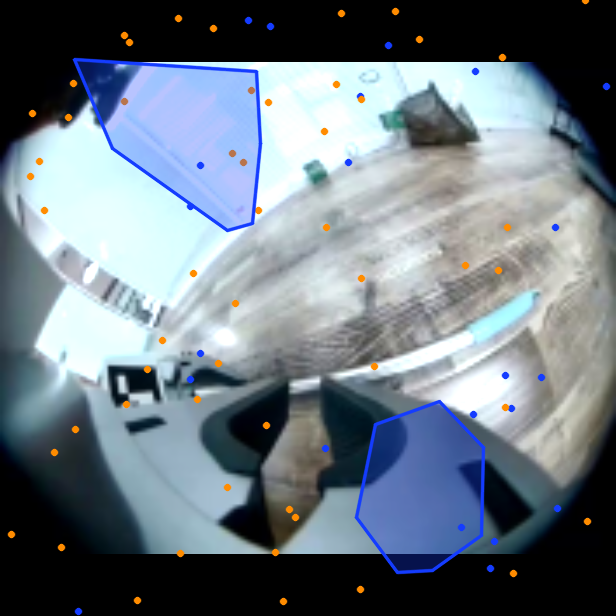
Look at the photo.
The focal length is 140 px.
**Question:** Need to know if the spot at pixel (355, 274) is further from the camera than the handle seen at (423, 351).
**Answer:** Yes

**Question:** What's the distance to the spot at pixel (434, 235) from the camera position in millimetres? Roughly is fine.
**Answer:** 164 millimeters

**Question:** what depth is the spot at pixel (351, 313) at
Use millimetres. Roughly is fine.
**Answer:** 188 millimeters

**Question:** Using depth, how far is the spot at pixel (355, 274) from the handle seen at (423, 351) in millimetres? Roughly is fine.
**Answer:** 137 millimeters

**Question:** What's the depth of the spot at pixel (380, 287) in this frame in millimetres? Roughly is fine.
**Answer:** 181 millimeters

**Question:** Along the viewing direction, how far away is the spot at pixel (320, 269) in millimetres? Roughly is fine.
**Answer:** 256 millimeters

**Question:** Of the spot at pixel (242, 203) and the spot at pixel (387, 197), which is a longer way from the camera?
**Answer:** The spot at pixel (242, 203)

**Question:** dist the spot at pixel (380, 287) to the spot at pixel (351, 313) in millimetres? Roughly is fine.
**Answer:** 52 millimeters

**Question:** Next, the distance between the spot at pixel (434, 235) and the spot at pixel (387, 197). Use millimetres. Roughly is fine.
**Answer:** 157 millimeters

